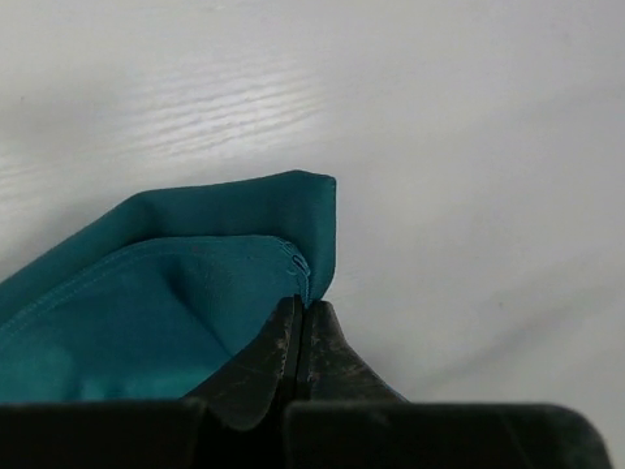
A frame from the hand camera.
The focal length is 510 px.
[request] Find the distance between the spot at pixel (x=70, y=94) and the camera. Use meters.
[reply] 0.234 meters
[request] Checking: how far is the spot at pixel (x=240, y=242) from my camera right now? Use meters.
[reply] 0.180 meters
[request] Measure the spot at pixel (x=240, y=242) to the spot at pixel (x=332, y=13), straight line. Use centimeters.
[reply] 16.6 centimeters
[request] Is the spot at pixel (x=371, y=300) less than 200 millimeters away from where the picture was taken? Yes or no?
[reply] no
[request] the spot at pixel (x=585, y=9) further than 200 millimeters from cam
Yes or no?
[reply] yes
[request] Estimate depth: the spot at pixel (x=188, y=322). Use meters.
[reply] 0.243 meters
